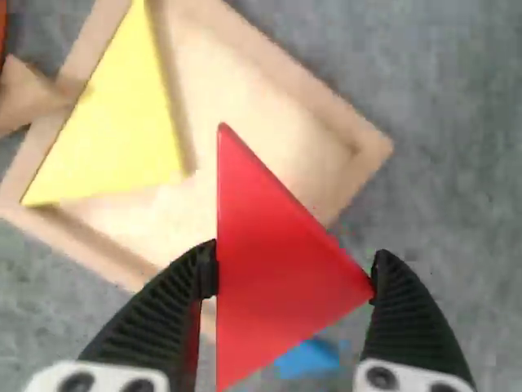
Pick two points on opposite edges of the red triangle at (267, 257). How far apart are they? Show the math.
Actual span ≈ 4.1 cm
Edges: (217, 257), (349, 257)
Span in the image = 349 - 217 = 132 px
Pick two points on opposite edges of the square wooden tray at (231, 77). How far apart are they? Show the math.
Actual span ≈ 12.4 cm
Edges: (99, 273), (284, 51)
Span in the image = √((284 - 99)² + (273 - 51)²) = 289 px
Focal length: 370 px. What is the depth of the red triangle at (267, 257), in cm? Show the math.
Depth = focal length · actual span / span in the image = 370 · 4.1 / 132 = 11.5 cm
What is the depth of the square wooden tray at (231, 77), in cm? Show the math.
Depth = focal length · actual span / span in the image = 370 · 12.4 / 289 = 15.9 cm
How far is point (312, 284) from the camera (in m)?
0.12
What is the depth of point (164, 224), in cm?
16.8
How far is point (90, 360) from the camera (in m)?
0.08
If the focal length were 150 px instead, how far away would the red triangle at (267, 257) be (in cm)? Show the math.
Depth = focal length · actual span / span in the image = 150 · 4.1 / 132 = 4.7 cm
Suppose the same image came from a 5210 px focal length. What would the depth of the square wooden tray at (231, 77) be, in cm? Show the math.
Depth = focal length · actual span / span in the image = 5210 · 12.4 / 289 = 223.5 cm
